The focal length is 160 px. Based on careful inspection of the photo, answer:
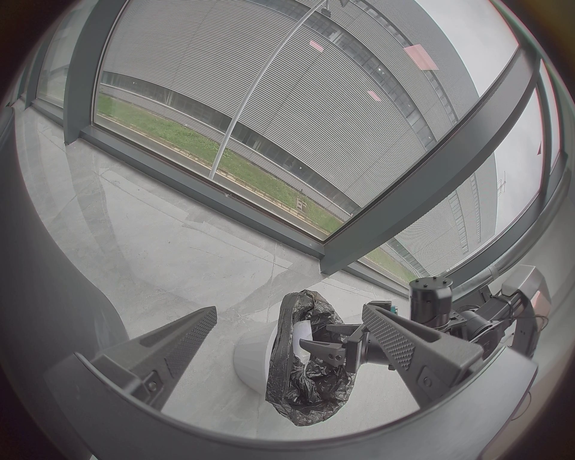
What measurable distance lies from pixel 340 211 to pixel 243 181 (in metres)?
0.453

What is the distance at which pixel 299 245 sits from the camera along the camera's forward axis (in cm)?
73.3

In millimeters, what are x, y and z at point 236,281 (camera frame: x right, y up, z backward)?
(-168, -168, -484)

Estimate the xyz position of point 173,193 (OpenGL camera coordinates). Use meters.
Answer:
(-0.444, 0.145, -0.515)

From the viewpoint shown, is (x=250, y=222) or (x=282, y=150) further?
(x=250, y=222)

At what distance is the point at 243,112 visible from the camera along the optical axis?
1.390ft

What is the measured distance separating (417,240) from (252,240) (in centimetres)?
102.5

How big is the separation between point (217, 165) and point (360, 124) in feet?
1.790

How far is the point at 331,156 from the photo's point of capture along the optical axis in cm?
52.3

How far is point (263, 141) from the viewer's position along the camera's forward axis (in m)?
0.496

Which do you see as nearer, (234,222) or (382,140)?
(382,140)

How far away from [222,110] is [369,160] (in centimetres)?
55.1

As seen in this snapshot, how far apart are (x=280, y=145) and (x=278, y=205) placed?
262mm

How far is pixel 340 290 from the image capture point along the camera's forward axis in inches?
30.02

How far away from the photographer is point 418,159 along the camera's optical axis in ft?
1.568

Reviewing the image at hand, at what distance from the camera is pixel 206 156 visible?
52.9 cm

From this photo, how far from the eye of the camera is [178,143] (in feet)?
1.569

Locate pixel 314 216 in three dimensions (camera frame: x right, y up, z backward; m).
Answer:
(0.129, 0.066, -0.726)

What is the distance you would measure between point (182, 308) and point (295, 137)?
625 millimetres

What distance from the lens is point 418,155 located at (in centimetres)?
46.5
